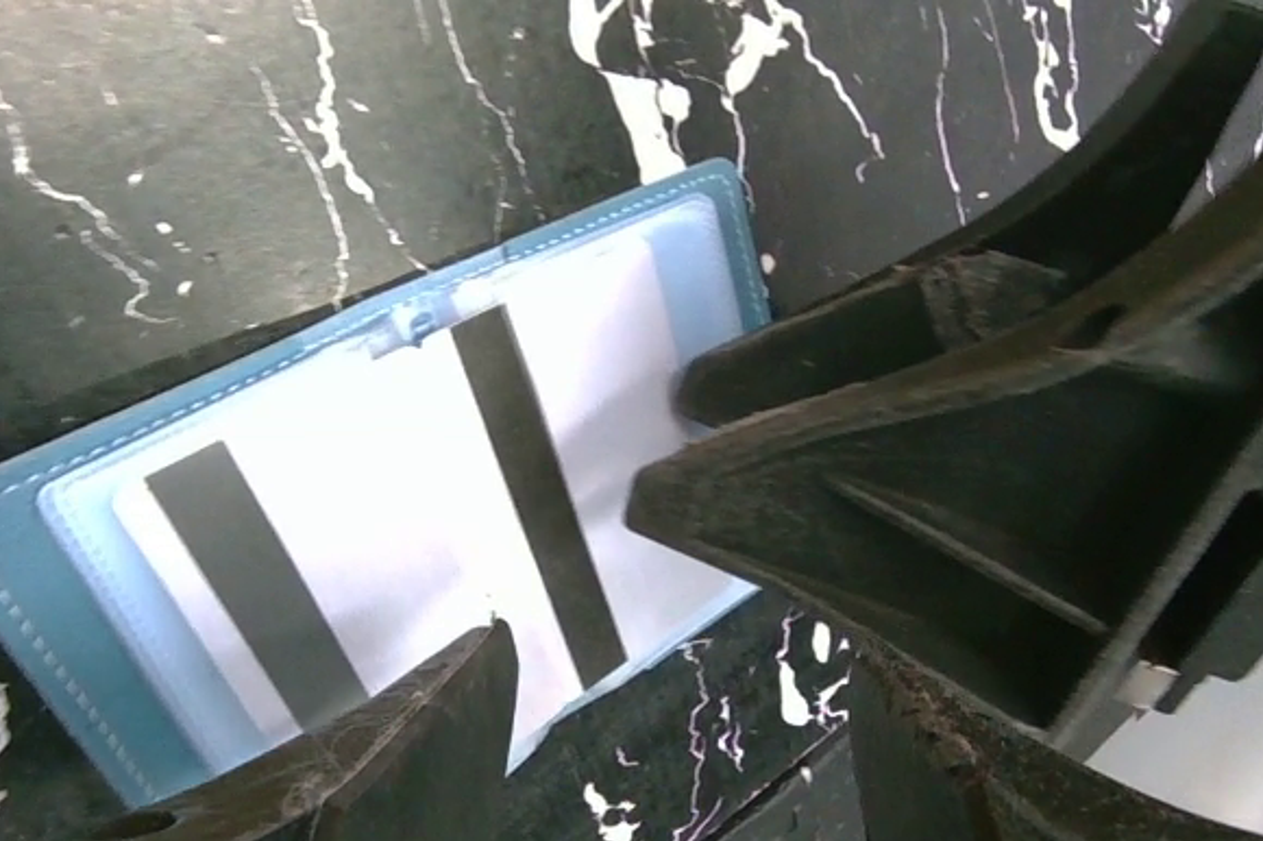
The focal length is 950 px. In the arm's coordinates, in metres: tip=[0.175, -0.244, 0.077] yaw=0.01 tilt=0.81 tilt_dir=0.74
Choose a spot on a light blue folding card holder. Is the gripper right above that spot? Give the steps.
Light blue folding card holder: pixel (42, 561)
Spot straight below the gripper: (514, 546)
Offset right in the picture ~ -0.077 m
Offset up in the picture ~ 0.014 m
Picture right, in the arm's axes = (cos(yaw), sin(yaw)) = (cos(0.01), sin(0.01)) = (1.000, 0.010)
Picture up, in the arm's axes = (-sin(yaw), cos(yaw)) = (-0.010, 1.000)
Move = offset right * picture right + offset up * picture up = -0.077 * (1.000, 0.010) + 0.014 * (-0.010, 1.000) = (-0.077, 0.013) m
Goal = tip + move = (0.175, -0.244) + (-0.077, 0.013) = (0.098, -0.231) m
Length of the move = sqrt((-0.077)**2 + 0.013**2) = 0.078 m
Lined up (within 0.02 m)? 0.078 >= 0.02, so no
